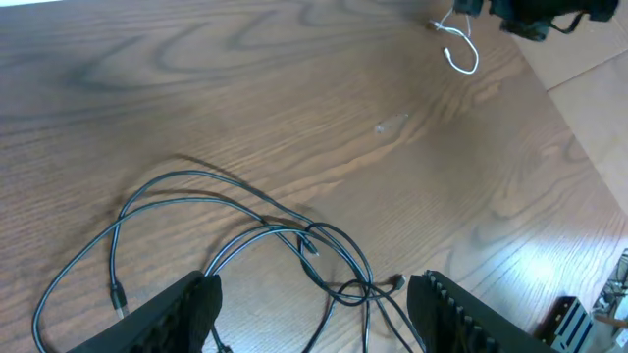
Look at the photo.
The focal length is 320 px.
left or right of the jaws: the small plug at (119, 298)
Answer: I'm going with left.
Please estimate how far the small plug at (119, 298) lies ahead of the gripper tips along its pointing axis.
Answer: About 153 millimeters, forward only.
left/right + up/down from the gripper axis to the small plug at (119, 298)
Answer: Go 192 millimeters left and 171 millimeters down.
